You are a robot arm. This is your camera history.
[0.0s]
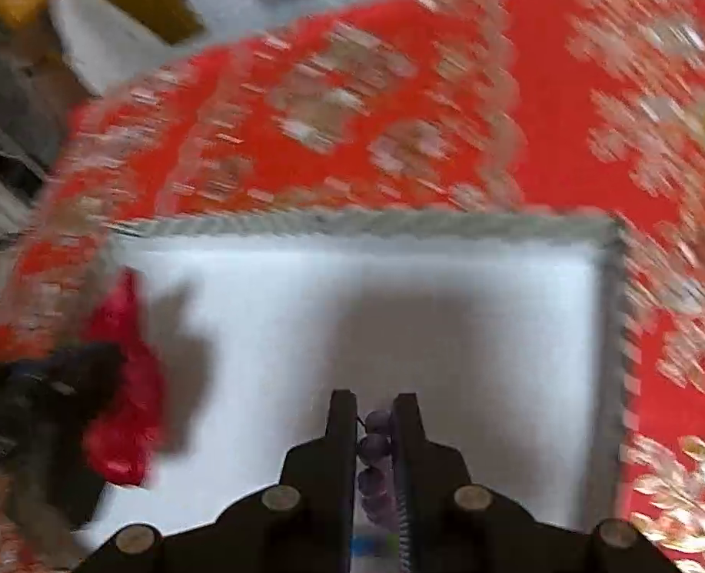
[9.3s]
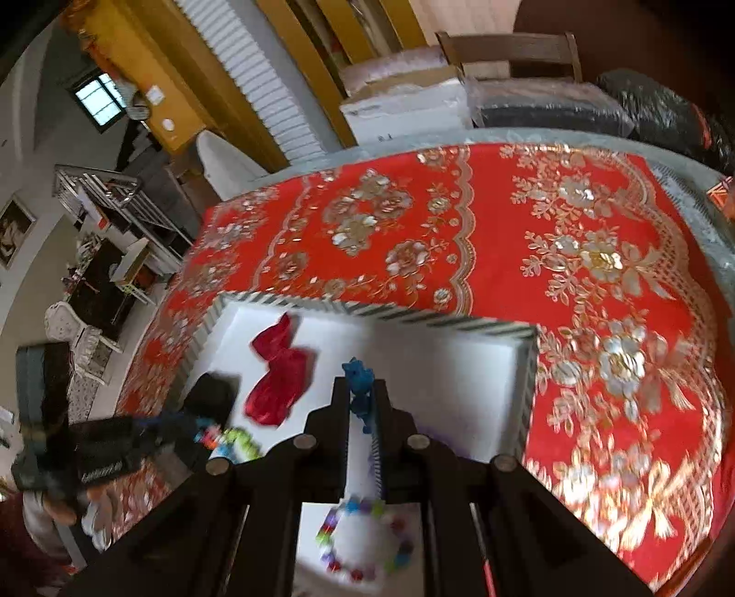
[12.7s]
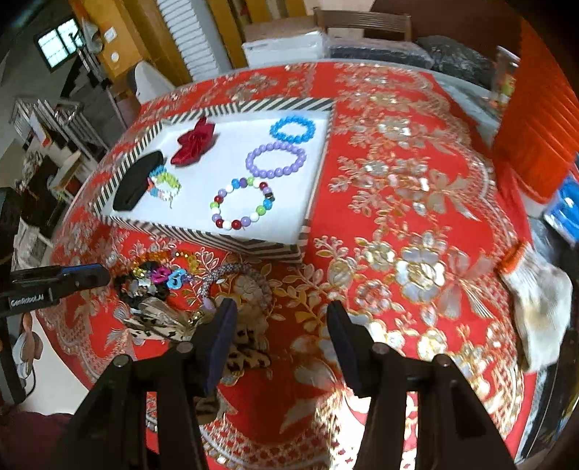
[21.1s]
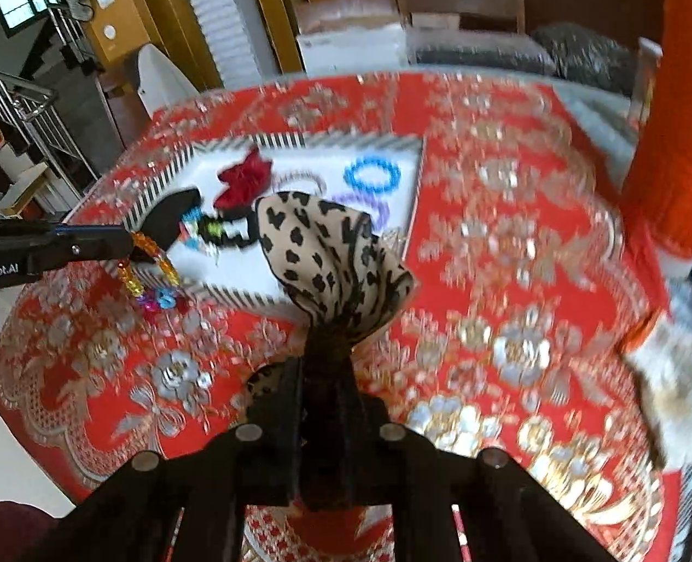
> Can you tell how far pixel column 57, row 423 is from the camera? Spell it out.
Twenty-two centimetres.
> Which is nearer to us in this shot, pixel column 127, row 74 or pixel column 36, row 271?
Pixel column 36, row 271.
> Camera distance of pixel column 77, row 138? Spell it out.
One hundred sixty-three centimetres.
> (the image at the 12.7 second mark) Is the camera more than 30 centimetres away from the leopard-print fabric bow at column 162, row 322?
No.
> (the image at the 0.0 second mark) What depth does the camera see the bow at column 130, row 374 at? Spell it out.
Nineteen centimetres.
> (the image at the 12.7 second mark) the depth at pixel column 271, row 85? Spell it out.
Forty centimetres.
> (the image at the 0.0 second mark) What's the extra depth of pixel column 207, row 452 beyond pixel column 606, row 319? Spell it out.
Five centimetres.
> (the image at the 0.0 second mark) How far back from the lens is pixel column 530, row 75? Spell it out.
Twenty-eight centimetres.
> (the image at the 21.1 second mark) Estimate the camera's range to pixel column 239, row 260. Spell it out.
Thirty-one centimetres.
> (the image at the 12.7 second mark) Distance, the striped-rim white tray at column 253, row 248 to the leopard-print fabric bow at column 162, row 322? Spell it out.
Ten centimetres.
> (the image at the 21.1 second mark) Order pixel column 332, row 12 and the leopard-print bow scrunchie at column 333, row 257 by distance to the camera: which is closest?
The leopard-print bow scrunchie at column 333, row 257.
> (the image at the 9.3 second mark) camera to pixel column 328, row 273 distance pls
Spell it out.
Thirty-one centimetres.
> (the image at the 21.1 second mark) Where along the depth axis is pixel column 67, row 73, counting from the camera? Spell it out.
Two hundred one centimetres.
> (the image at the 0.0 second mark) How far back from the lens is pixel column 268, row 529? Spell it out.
Seven centimetres.
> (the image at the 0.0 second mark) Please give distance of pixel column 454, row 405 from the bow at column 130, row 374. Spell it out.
Fourteen centimetres.
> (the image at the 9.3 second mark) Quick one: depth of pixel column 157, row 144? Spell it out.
Two hundred forty-one centimetres.
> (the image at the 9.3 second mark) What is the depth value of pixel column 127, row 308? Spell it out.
Two hundred fifty-eight centimetres.
